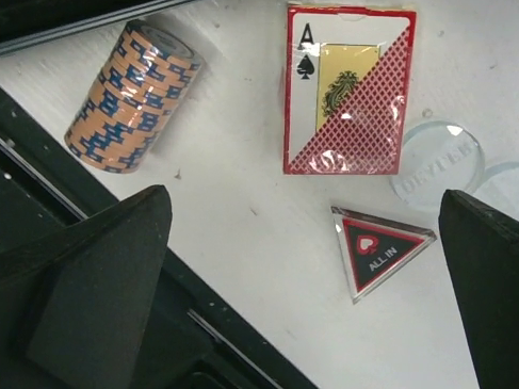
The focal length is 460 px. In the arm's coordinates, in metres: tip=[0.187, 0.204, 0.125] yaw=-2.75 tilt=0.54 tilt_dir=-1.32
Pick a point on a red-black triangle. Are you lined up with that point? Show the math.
Red-black triangle: at (380, 245)
Spot straight below the gripper: (290, 112)
Gap right in the picture ≈ 0.056 m
Gap up in the picture ≈ -0.092 m
Picture right, in the arm's axes = (cos(yaw), sin(yaw)) = (cos(-2.75), sin(-2.75)) = (-0.924, -0.382)
Picture up, in the arm's axes = (-sin(yaw), cos(yaw)) = (0.382, -0.924)
Move = gap right × picture right + gap up × picture up = 0.056 × (-0.924, -0.382) + (-0.092) × (0.382, -0.924) = (-0.087, 0.064) m
Target = tip + move = (0.187, 0.204) + (-0.087, 0.064) = (0.100, 0.268) m
Length of the move = √((-0.087)² + 0.064²) = 0.108 m
Lined up (within 0.02 m)? 0.108 ≥ 0.02, so no
